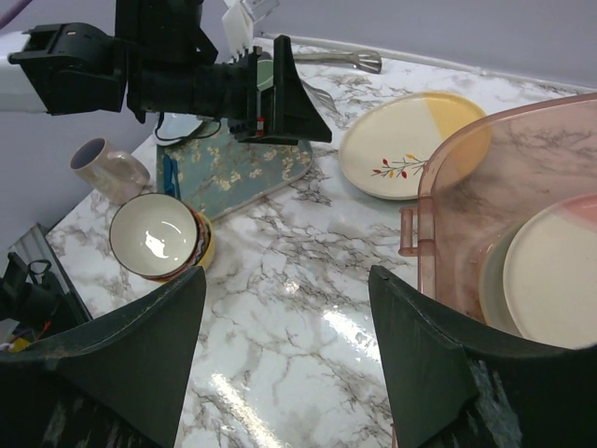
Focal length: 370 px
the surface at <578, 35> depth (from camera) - 0.474 m.
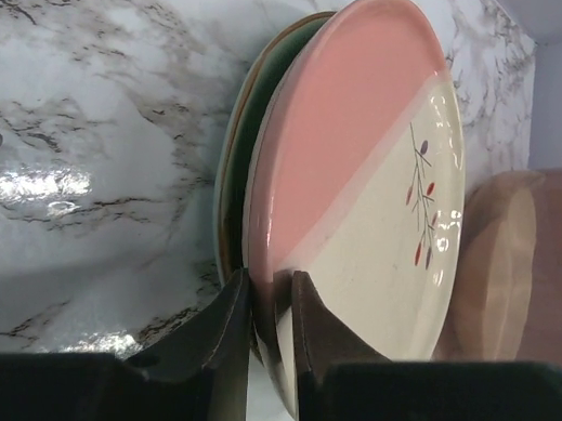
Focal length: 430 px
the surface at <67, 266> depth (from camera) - 0.143 m.
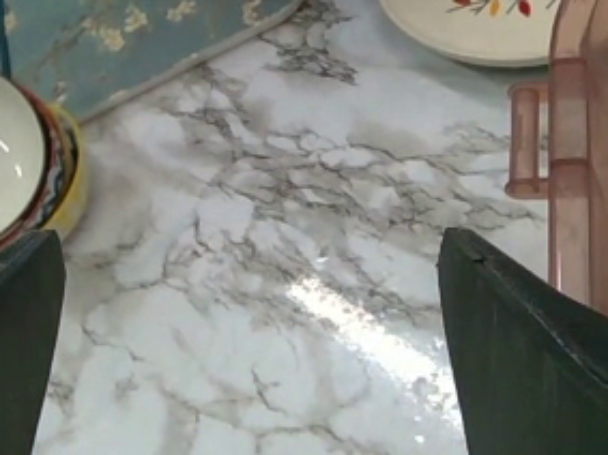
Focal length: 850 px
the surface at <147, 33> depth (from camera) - 0.631 m.
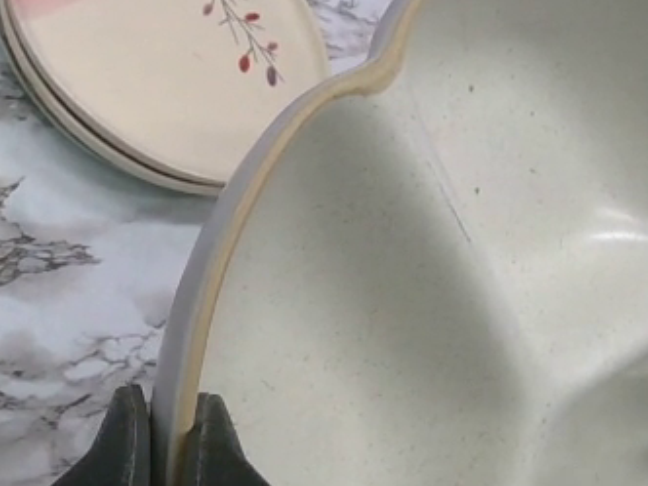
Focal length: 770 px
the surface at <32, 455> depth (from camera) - 0.326 m.
